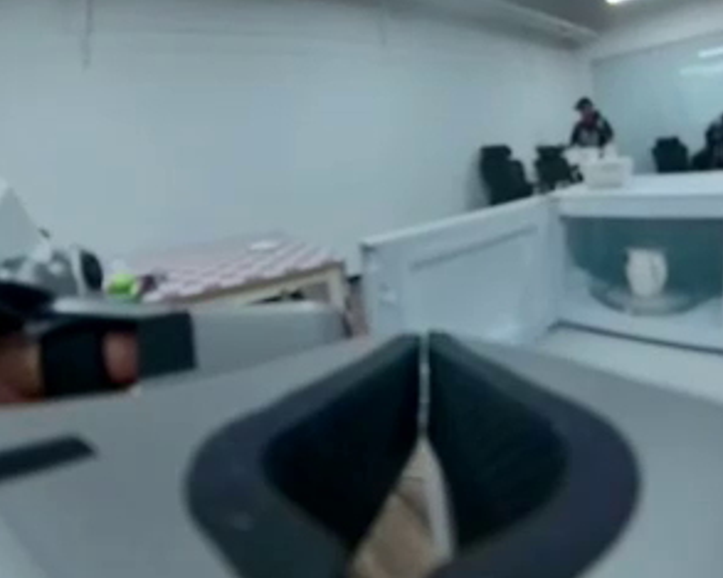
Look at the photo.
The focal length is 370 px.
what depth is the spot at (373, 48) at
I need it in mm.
Around 3099 millimetres

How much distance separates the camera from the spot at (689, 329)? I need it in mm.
Around 459 millimetres

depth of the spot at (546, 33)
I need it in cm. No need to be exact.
Around 412 centimetres

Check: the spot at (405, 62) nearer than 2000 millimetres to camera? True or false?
False

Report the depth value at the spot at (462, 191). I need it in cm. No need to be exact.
Around 380 centimetres

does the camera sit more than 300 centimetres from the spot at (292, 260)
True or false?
False

